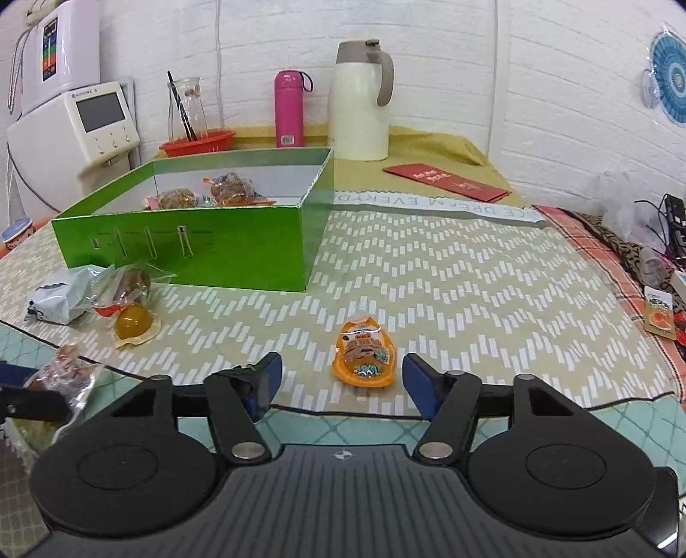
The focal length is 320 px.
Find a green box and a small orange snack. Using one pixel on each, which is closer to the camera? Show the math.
Green box: at (248, 247), depth ~ 21.8 cm
Small orange snack: at (365, 351), depth ~ 16.9 cm
Comparison: 16.9 < 21.8
Closer: small orange snack
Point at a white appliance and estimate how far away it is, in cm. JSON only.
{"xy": [360, 92], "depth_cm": 54.0}
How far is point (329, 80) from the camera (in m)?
0.628
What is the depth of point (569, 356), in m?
0.175
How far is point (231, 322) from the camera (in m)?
0.209
